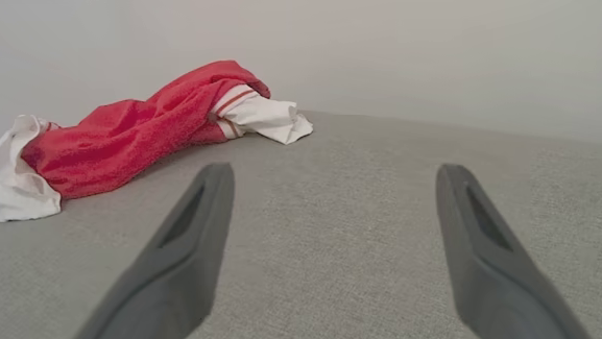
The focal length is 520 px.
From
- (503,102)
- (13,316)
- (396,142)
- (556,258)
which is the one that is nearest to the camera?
(556,258)

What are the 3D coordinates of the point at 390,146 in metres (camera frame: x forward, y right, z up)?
(0.462, 0.080, 0.021)

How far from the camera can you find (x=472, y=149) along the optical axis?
429 millimetres

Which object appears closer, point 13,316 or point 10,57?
point 13,316

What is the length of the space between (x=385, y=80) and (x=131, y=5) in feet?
1.617

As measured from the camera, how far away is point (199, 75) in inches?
20.96

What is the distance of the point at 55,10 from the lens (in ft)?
3.176

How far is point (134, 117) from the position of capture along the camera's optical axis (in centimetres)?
52.4

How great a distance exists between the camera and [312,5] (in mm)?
695

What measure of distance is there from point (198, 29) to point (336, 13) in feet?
0.910

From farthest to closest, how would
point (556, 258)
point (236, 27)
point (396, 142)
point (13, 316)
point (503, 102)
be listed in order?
point (236, 27) → point (503, 102) → point (396, 142) → point (13, 316) → point (556, 258)

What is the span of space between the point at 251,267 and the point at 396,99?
416mm

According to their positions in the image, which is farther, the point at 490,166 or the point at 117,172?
the point at 117,172

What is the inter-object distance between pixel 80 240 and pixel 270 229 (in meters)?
0.165

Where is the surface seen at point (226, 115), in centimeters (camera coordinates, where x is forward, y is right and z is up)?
(52.3, -7.4, 5.5)

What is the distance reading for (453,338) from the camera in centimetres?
26.7

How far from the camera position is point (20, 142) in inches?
19.41

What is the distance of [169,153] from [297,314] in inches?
10.71

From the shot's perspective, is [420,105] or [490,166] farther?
[420,105]

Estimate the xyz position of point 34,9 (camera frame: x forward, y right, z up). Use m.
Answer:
(0.949, -0.492, 0.294)

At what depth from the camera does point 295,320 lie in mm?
304

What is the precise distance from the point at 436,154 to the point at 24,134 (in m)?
0.378

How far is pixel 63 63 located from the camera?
1.005 m
